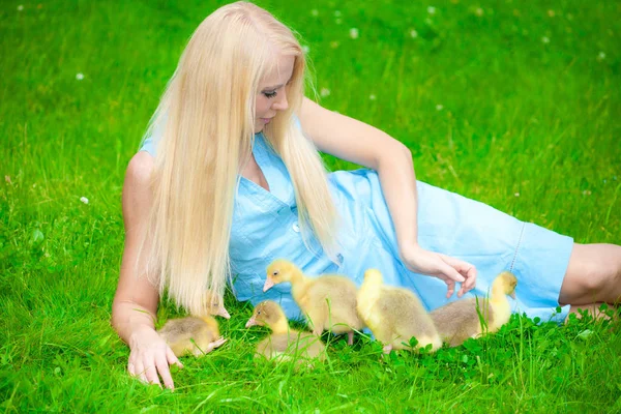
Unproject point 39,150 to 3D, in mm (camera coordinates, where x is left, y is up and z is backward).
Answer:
(1662, 346, -4746)

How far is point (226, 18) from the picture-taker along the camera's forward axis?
2836mm

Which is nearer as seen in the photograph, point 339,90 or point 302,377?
point 302,377

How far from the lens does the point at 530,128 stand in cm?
547

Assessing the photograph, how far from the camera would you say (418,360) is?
302 centimetres

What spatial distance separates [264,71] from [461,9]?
18.2ft

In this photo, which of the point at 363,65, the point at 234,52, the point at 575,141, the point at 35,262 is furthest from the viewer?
the point at 363,65

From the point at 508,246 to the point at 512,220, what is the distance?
0.14 metres

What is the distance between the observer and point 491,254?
10.7ft

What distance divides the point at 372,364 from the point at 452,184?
2009 millimetres

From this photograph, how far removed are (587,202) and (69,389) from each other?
3.08m

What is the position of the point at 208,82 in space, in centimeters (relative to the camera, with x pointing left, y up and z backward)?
(37, 46, -283)

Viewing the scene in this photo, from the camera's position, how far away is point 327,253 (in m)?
3.24

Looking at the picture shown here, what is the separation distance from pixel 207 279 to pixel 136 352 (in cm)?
40

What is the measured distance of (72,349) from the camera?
10.1 ft

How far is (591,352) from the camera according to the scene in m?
3.02

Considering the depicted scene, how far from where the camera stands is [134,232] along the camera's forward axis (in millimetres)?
3104

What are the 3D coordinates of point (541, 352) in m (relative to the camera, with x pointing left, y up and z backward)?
(-0.90, -0.57, -3.01)

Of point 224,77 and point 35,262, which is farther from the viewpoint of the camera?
point 35,262

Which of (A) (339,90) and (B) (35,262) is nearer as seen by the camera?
(B) (35,262)

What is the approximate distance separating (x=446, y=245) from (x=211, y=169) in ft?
3.49

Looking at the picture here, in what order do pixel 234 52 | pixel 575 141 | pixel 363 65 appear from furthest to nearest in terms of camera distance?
pixel 363 65, pixel 575 141, pixel 234 52

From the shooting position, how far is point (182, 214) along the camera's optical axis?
3.01 m
